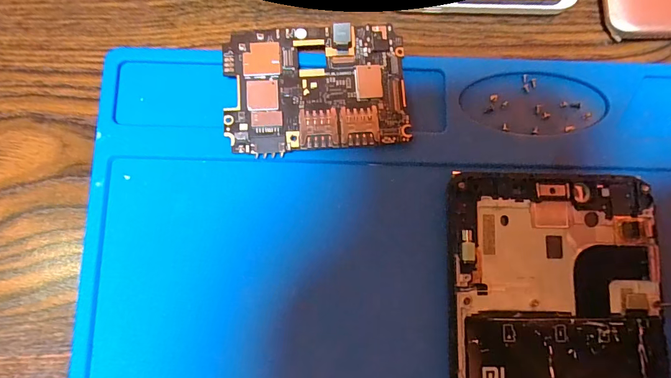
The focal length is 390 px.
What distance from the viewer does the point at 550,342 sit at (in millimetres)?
132

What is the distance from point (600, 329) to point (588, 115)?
0.257 ft

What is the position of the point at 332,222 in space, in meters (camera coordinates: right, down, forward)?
(-0.001, 0.013, 0.143)

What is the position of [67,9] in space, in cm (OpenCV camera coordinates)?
(-10.5, -7.0, 15.1)

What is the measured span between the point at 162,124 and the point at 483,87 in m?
0.123

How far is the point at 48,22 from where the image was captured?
0.150m

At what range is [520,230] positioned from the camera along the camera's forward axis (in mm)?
137

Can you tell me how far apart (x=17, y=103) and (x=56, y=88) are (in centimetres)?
1.5

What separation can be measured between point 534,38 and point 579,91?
0.027 metres

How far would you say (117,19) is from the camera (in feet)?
0.495

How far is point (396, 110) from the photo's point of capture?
142 millimetres

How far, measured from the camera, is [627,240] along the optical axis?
0.136m

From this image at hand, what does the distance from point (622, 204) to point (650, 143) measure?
0.100 ft

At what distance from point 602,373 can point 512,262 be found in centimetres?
4.7

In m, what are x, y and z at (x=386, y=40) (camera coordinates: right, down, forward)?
(0.019, -0.056, 0.145)

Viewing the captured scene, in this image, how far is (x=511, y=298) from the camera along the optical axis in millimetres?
133

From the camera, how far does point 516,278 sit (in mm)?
134

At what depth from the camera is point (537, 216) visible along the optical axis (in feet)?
0.450
